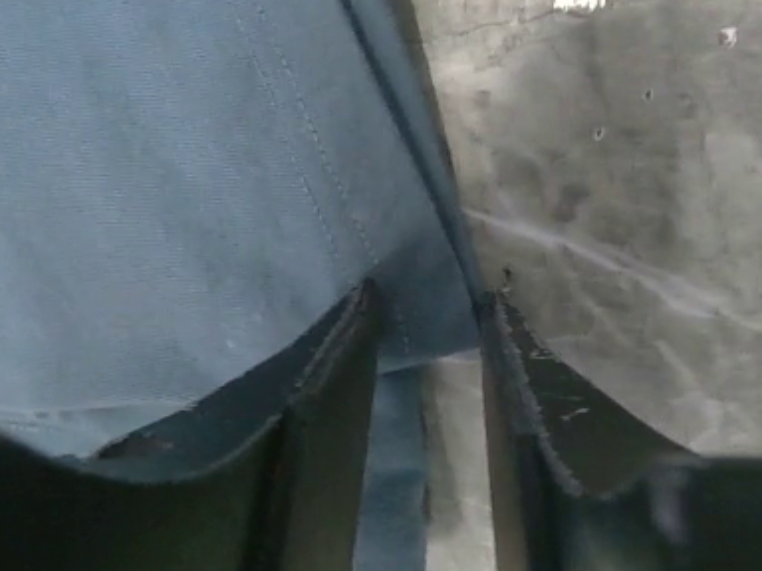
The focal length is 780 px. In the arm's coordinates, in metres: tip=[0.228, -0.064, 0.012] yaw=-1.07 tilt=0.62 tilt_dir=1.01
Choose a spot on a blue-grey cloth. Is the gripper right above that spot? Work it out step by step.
Blue-grey cloth: at (129, 117)
Going straight down, the gripper lands at: (435, 301)
Gap right in the picture ≈ -0.064 m
Gap up in the picture ≈ 0.033 m
Picture right, in the arm's axes = (cos(yaw), sin(yaw)) = (cos(-1.07), sin(-1.07)) = (0.480, -0.877)
Picture up, in the arm's axes = (-sin(yaw), cos(yaw)) = (0.877, 0.480)
Move = gap right × picture right + gap up × picture up = -0.064 × (0.480, -0.877) + 0.033 × (0.877, 0.480) = (-0.002, 0.072) m
Target = tip + move = (0.228, -0.064) + (-0.002, 0.072) = (0.226, 0.008) m
Distance to move = √((-0.002)² + 0.072²) = 0.072 m
Lined up (within 0.02 m)? 0.072 ≥ 0.02, so no
